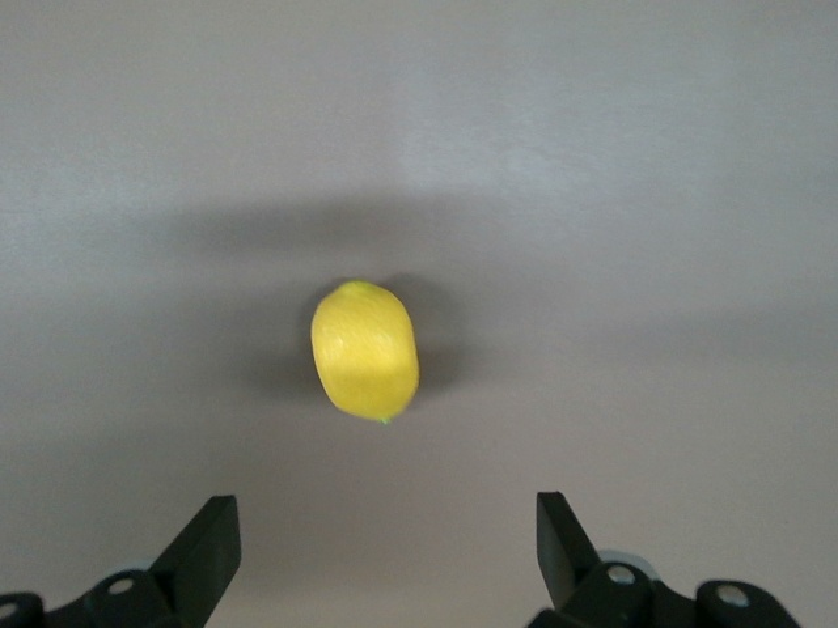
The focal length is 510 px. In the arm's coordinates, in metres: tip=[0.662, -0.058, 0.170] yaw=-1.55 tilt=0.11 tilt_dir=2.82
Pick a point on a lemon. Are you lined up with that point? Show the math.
Lemon: at (365, 349)
Going straight down, the gripper lands at: (409, 371)
Gap right in the image ≈ -0.023 m
Gap up in the image ≈ 0.015 m
Image right, in the arm's axes = (cos(yaw), sin(yaw)) = (cos(-1.55), sin(-1.55)) = (0.021, -1.000)
Image up, in the arm's axes = (-sin(yaw), cos(yaw)) = (1.000, 0.021)
Move = gap right × image right + gap up × image up = -0.023 × (0.021, -1.000) + 0.015 × (1.000, 0.021) = (0.015, 0.023) m
New position = tip + move = (0.662, -0.058) + (0.015, 0.023) = (0.677, -0.035) m
Length of the move = √(0.015² + 0.023²) = 0.027 m
Lined up (within 0.02 m)? 0.027 ≥ 0.02, so no
